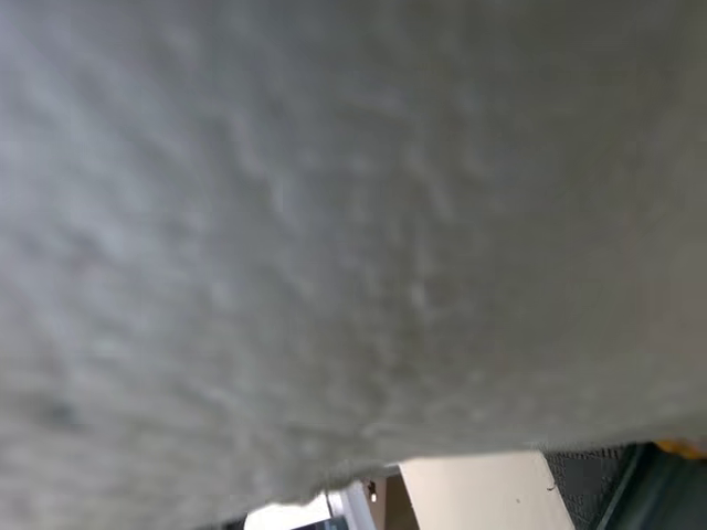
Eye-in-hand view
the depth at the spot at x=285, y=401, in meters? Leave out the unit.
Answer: 0.066
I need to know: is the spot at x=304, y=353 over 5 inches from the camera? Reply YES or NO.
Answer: NO
